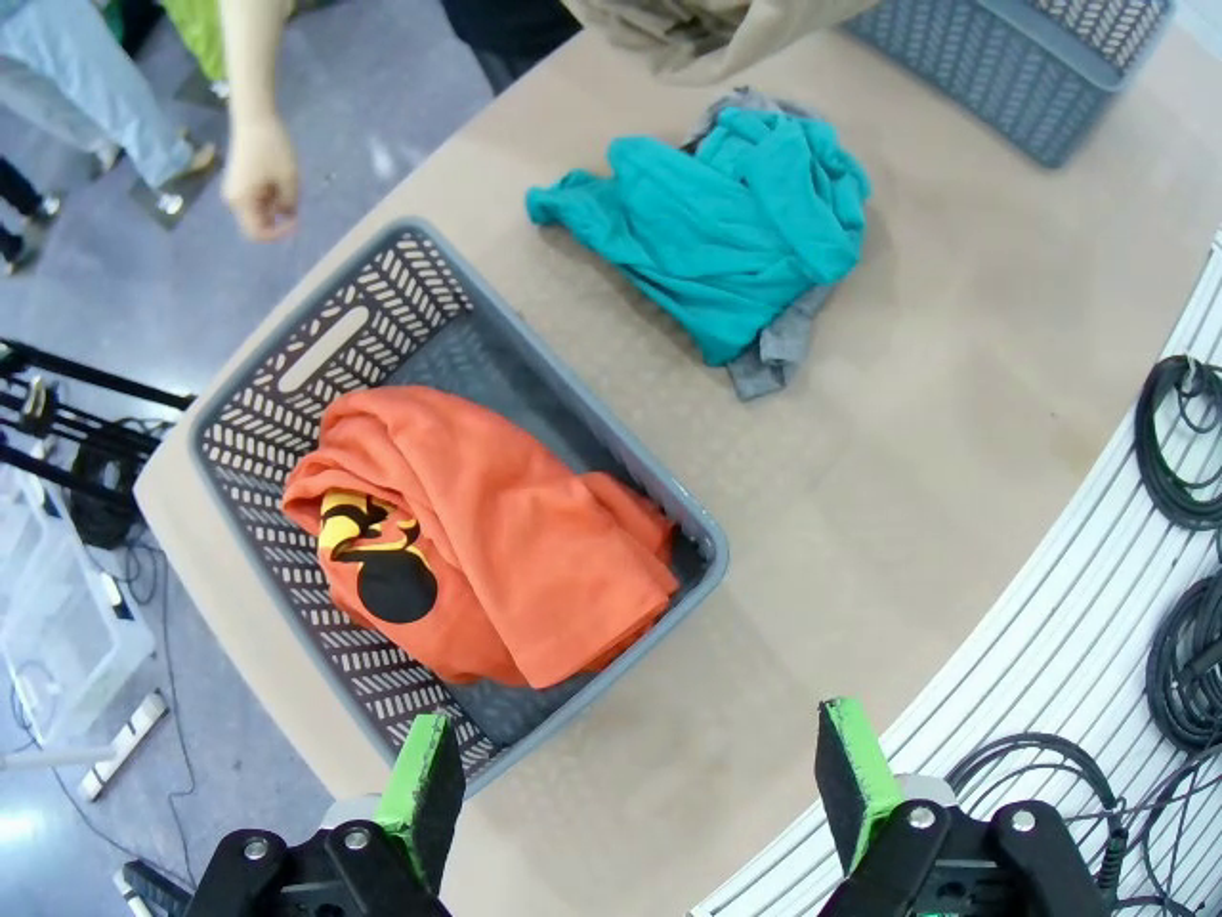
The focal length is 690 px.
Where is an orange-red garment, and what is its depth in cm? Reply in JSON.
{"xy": [518, 556], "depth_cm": 39.9}
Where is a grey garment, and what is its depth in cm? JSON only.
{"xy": [781, 358], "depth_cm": 46.1}
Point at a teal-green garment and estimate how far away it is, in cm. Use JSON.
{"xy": [736, 220], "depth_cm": 44.9}
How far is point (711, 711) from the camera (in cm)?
45.9
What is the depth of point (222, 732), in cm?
143.4
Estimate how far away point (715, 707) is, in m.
0.458
